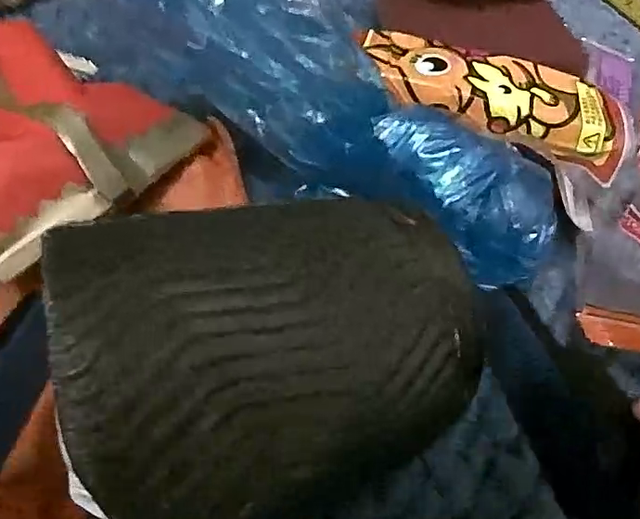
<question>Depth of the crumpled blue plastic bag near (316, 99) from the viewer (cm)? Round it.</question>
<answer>Around 13 cm</answer>
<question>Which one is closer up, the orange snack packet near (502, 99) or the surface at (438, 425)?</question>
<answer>The surface at (438, 425)</answer>
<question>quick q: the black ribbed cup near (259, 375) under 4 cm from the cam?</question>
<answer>No</answer>
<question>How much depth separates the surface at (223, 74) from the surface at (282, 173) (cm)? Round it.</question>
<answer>Around 5 cm</answer>
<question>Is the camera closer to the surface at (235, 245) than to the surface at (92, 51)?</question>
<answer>Yes</answer>
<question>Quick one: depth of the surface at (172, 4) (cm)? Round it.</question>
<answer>Around 13 cm</answer>
